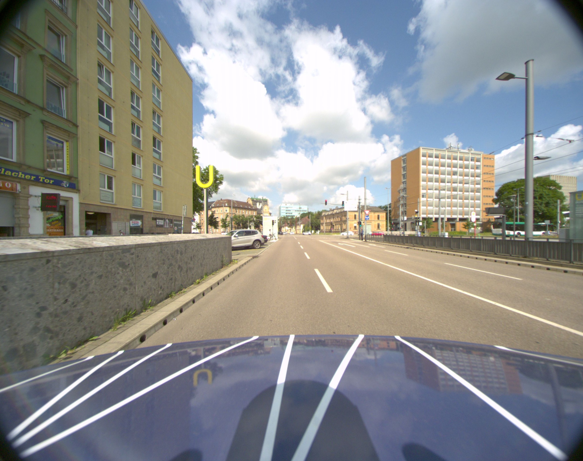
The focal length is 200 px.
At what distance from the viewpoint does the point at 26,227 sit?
35.2 ft

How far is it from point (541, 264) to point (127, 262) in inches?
554

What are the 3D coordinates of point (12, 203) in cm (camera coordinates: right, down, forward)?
(-1427, -149, 1041)

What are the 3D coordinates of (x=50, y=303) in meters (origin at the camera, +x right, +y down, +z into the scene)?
(-2.74, 0.80, 2.32)

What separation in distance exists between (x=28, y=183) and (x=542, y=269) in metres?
24.1

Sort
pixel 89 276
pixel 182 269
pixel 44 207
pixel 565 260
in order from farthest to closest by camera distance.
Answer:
1. pixel 44 207
2. pixel 565 260
3. pixel 182 269
4. pixel 89 276

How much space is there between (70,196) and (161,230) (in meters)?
9.20

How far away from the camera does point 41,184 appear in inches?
445

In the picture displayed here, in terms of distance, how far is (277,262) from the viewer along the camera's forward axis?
1078 centimetres

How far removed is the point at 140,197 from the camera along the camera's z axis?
18872 mm

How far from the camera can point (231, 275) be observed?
731 cm

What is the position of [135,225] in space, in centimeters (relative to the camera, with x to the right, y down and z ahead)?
(-1407, -63, 1827)

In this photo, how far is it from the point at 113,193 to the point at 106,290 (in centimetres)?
1769

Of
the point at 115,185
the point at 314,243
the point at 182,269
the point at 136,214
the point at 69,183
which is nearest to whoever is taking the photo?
the point at 182,269

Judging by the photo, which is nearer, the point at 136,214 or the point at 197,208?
the point at 136,214

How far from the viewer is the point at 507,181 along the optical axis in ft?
249

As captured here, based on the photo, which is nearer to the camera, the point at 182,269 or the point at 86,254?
the point at 86,254

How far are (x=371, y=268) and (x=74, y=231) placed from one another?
708 inches

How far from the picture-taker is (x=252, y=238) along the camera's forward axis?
16.6 meters

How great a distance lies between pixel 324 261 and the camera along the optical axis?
1053 cm

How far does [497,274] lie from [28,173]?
2244 cm

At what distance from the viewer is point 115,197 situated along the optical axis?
16106mm
